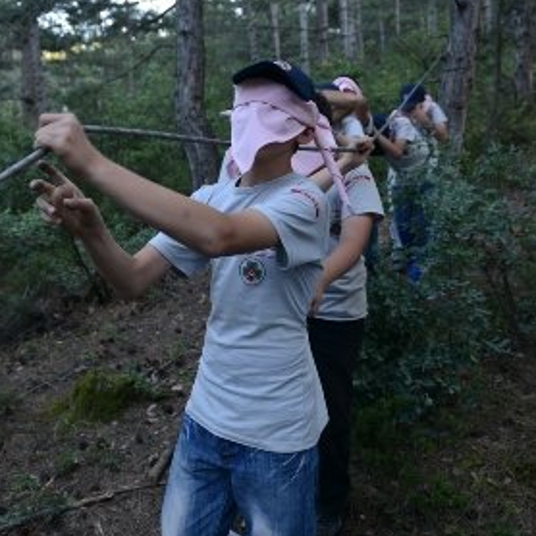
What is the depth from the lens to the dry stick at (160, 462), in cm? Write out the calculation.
Edge pixels: (173, 443), (151, 484)
True size across the view ≈ 29.0 cm
Size in the image = √((173 − 151)² + (484 − 443)²) = 47 px
Focal length ≈ 680 px
Depth = focal length × true size ÷ size in the image = 680 × 29.0 ÷ 47 = 419.6 cm
